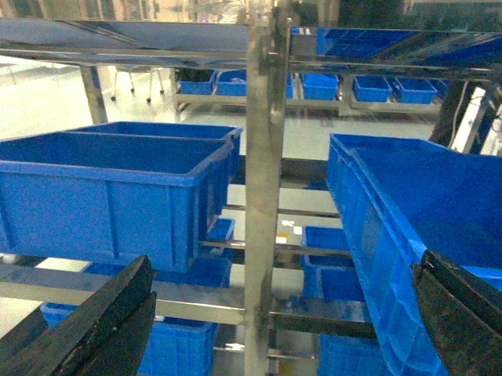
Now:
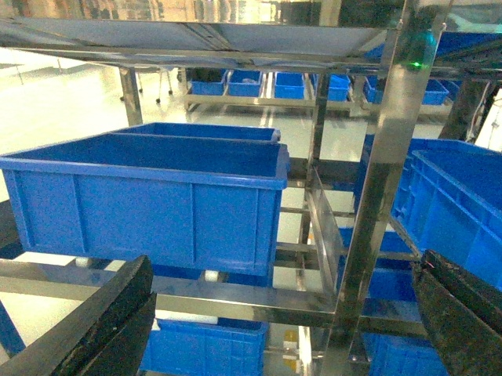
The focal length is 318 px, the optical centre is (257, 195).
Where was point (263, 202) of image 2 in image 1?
[175, 199]
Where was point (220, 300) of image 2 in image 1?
hidden
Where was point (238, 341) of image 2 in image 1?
[182, 338]
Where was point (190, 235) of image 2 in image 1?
[109, 232]
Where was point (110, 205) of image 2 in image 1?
[30, 202]
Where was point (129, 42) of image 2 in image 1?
[51, 41]
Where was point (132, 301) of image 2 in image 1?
on the gripper
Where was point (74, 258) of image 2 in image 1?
[3, 255]
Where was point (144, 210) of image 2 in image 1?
[64, 207]
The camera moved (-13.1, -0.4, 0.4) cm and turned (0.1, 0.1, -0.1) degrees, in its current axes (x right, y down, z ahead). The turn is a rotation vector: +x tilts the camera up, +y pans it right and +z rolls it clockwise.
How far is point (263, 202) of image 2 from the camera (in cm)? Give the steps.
In image 1: (175, 199)
Lens distortion: small
Without the rotation = (175, 199) rotated by (-0.1, -0.1, 0.1) degrees = (174, 199)
Shift in x = 174 − 263 = -89 px
Pixels from centre = 174 − 257 = -83 px
Depth = (focal length × move right − pixels from centre × move ahead) ÷ shift = (318 × (-13.1) − (-83) × 0.4) ÷ (-89) = (-4165.8 − (-33.2)) ÷ (-89) = -4132.6 ÷ (-89) = 46.4 cm
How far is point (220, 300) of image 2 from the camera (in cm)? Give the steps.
In image 1: hidden, so can't triangulate
Estimated depth ≈ 47.7 cm
